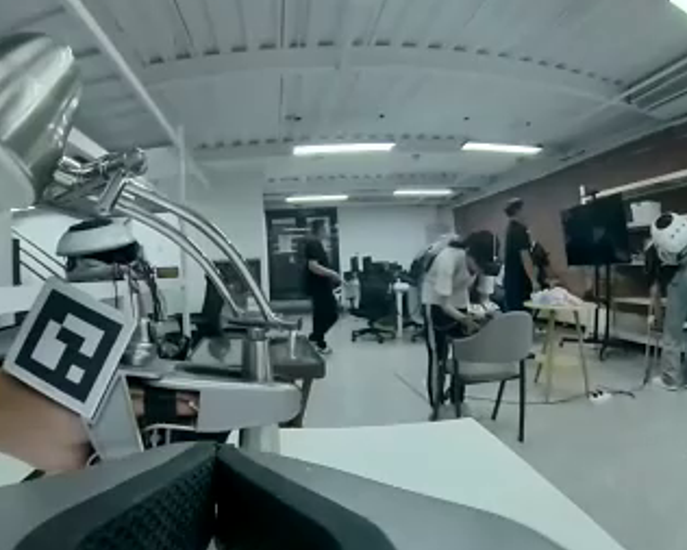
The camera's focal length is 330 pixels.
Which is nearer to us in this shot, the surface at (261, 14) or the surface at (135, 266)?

surface at (135, 266)

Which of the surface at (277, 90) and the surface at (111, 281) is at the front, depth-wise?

surface at (111, 281)

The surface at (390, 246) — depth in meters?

5.36

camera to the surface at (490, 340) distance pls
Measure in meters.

1.87

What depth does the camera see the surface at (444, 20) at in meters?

2.34

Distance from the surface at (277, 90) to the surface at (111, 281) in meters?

2.87

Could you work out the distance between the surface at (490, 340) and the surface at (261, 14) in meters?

2.57

